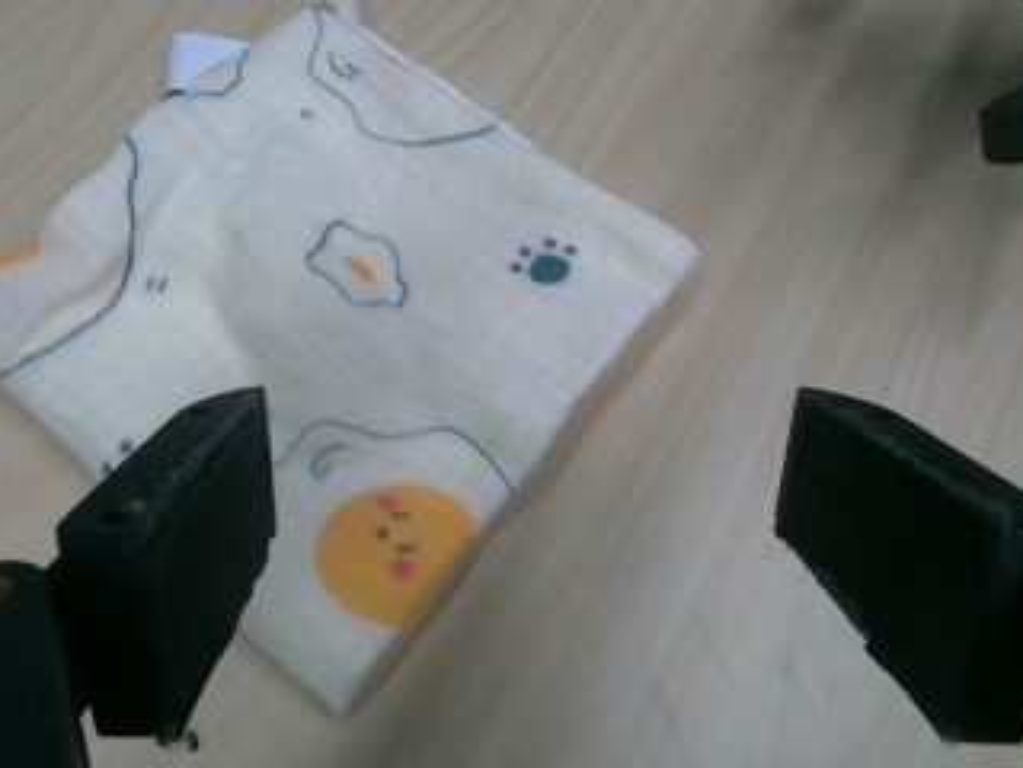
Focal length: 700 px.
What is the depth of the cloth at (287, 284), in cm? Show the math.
Actual size ≈ 14.1 cm
Edge pixels: (122, 143), (520, 484)
Size in the image = √((520 - 122)² + (484 - 143)²) = 524 px
Depth = focal length × actual size / size in the image = 700 × 14.1 / 524 = 18.8 cm
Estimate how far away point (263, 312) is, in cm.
17.6
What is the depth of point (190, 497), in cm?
7.2
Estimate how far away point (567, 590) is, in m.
0.167
